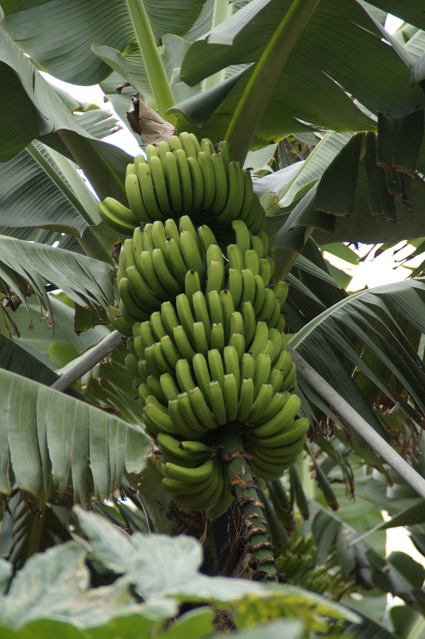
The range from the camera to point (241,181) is 8 feet.
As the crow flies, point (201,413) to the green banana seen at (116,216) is 2 feet.
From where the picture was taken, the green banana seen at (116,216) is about 8 feet away.
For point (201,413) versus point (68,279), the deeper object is point (68,279).
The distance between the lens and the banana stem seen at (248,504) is 7 feet.
